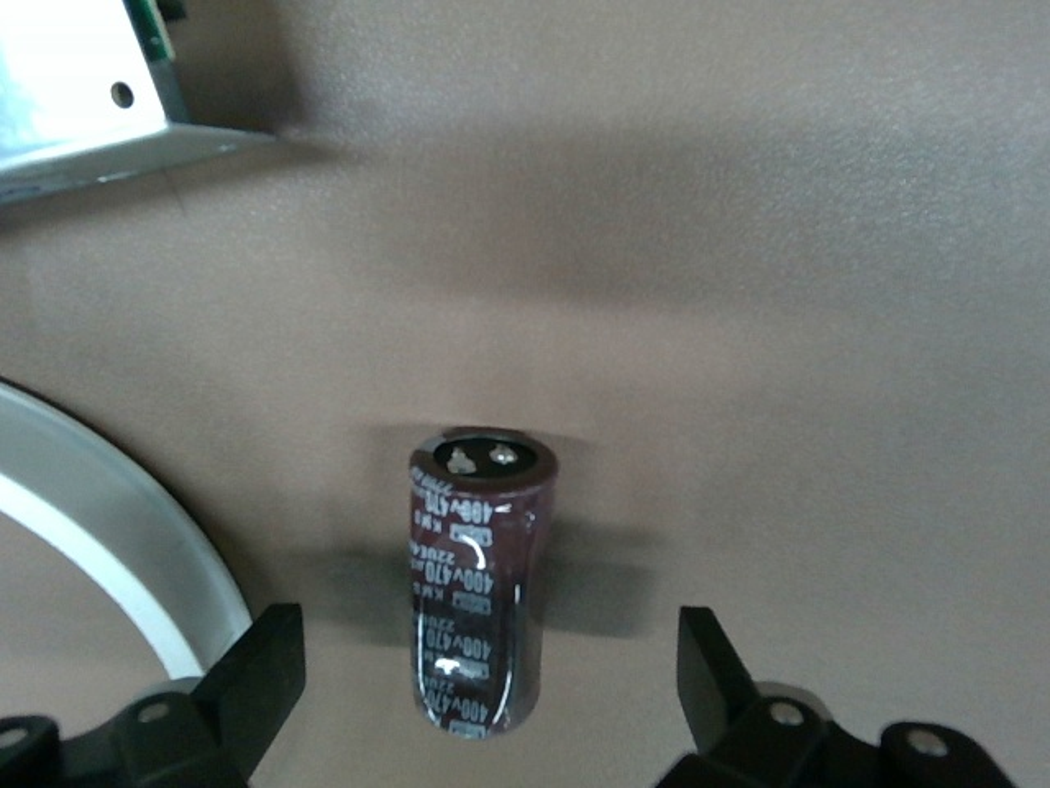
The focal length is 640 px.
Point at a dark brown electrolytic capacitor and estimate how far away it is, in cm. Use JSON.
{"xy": [479, 600], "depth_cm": 12.6}
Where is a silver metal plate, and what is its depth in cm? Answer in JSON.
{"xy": [82, 82], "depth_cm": 8.3}
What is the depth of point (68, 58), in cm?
8.2
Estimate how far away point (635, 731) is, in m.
0.176
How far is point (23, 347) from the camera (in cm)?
13.6
